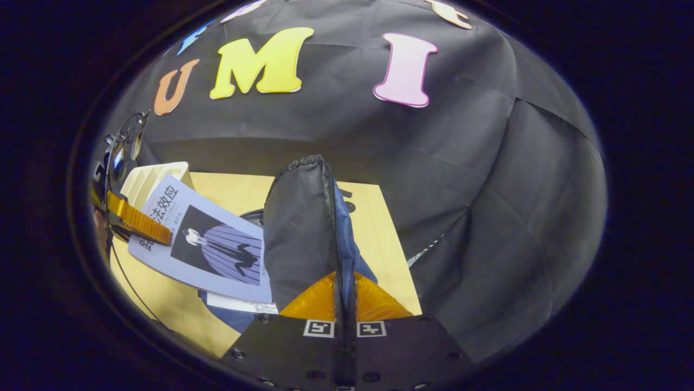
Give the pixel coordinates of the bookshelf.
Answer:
(154, 176)

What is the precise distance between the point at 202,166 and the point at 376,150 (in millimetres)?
745

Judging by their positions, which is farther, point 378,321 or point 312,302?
point 312,302

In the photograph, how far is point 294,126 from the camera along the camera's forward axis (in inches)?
19.25

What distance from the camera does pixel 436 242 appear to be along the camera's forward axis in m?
0.860

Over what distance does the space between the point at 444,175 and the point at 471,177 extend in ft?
0.442

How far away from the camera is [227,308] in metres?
0.239

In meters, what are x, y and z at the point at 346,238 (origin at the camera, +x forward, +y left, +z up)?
(0.142, -0.003, -0.024)

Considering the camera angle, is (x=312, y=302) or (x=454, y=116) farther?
(x=454, y=116)

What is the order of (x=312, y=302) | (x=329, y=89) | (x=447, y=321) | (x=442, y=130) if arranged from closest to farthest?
(x=312, y=302) → (x=329, y=89) → (x=442, y=130) → (x=447, y=321)

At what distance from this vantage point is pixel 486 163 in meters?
0.521

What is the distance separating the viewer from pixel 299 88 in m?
0.397

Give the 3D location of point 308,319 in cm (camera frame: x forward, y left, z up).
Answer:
(7.9, 1.8, -6.5)

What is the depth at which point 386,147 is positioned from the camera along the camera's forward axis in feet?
1.831

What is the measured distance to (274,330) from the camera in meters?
0.060

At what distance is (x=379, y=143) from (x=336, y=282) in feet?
1.791

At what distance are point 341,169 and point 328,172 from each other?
19.86 inches

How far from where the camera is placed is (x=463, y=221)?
2.259 ft
